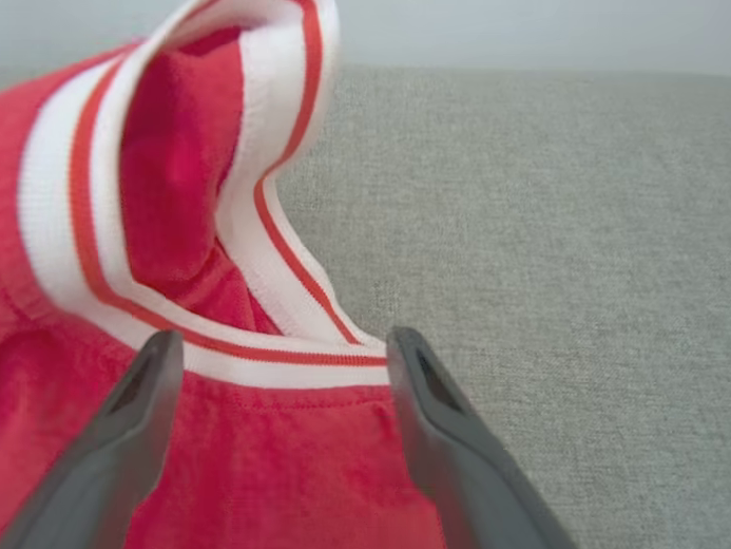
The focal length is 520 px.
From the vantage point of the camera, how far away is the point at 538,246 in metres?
0.202

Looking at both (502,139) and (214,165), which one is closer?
(214,165)

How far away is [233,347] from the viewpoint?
13.8 cm

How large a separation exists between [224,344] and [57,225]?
6.3 centimetres

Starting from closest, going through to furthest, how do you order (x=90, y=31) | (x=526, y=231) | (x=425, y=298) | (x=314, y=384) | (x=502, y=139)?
(x=314, y=384)
(x=425, y=298)
(x=526, y=231)
(x=502, y=139)
(x=90, y=31)

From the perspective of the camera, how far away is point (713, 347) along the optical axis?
181 mm

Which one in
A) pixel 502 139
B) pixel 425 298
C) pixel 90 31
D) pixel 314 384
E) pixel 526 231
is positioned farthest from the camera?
pixel 90 31

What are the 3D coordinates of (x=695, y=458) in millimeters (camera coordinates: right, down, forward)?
(98, 55, 157)

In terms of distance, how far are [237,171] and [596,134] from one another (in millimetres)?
191

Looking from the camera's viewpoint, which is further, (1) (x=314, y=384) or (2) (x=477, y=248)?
(2) (x=477, y=248)

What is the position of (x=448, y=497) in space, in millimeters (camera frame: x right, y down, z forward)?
(13, 34, 77)

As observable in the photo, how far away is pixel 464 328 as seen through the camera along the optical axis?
0.176 metres

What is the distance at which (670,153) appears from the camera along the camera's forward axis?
247 mm

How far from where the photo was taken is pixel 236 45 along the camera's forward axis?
10.5 cm

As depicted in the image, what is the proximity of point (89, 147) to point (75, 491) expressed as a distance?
5.6 cm

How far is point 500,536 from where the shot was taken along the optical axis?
0.066 metres

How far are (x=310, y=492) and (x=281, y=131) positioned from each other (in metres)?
0.086

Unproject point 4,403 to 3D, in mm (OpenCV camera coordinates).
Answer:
(-76, 27, 97)

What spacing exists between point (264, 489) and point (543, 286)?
121mm

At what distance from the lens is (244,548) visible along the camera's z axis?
0.115 meters

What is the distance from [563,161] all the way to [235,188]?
162mm

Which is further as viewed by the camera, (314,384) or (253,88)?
(314,384)

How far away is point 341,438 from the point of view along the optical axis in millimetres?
130
